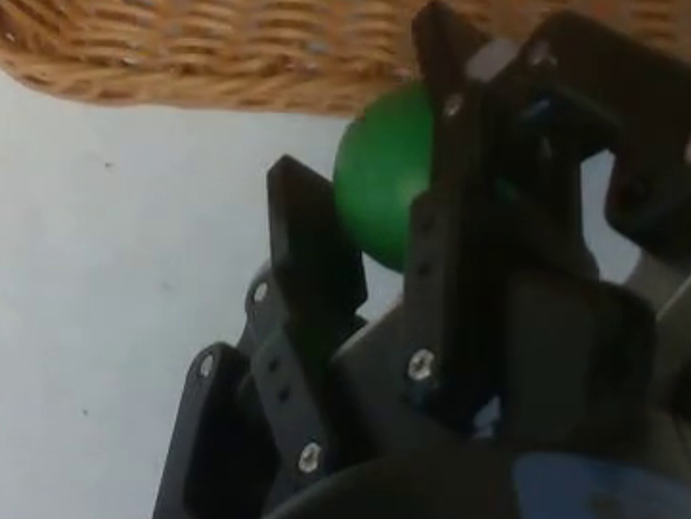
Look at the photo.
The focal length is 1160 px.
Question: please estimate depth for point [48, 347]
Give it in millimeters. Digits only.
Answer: 531

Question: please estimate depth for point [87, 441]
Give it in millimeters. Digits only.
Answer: 581

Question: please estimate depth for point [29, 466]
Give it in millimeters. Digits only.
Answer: 609

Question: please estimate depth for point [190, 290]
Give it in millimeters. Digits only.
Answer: 483

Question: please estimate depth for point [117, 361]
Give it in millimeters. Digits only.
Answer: 528

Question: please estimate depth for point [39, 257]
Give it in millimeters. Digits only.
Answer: 487

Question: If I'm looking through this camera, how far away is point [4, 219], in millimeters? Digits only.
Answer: 475

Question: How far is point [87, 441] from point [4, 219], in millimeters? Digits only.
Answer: 153

